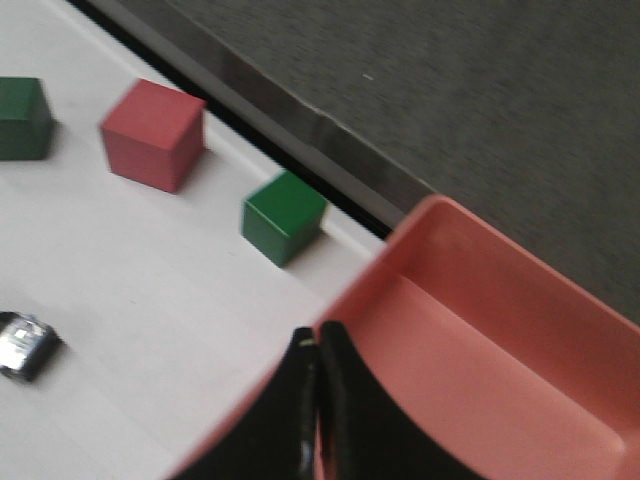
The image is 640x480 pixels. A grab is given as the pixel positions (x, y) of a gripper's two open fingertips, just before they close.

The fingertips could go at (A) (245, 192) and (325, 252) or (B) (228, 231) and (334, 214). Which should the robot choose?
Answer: A

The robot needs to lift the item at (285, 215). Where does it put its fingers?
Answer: [[266, 179], [301, 269]]

